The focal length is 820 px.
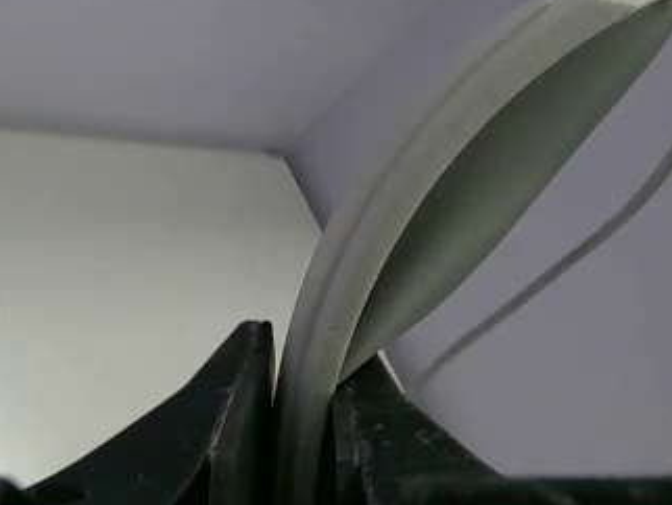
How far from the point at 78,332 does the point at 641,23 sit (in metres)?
0.626

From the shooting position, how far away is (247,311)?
83.6 centimetres

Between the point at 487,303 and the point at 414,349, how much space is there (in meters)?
0.111

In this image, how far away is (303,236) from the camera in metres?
0.979

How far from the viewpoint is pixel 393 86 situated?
958mm

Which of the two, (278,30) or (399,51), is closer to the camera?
(278,30)

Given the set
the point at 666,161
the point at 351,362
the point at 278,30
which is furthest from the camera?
the point at 278,30

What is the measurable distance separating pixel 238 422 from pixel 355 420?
1.4 cm

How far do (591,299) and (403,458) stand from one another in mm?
784

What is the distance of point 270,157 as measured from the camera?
1.025 m

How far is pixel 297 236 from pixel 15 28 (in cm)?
41.2

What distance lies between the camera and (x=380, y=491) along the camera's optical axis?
0.072 m

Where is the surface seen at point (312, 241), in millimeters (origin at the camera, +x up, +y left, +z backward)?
(14, 29, -987)

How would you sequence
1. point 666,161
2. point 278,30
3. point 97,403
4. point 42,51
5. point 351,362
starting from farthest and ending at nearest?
point 278,30 > point 666,161 > point 42,51 > point 97,403 > point 351,362

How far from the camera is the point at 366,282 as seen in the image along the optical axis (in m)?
0.110

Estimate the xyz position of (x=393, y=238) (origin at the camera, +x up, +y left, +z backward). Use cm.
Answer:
(0.2, -0.8, -11.0)

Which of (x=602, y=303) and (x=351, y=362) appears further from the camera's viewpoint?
(x=602, y=303)

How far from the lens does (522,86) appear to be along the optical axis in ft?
0.369

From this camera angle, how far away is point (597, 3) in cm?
11.2

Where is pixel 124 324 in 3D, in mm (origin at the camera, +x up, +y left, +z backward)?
(-63, 186, -717)

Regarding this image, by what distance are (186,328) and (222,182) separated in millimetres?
225

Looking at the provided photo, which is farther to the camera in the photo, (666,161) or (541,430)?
(541,430)

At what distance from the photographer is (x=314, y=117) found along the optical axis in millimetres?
1020
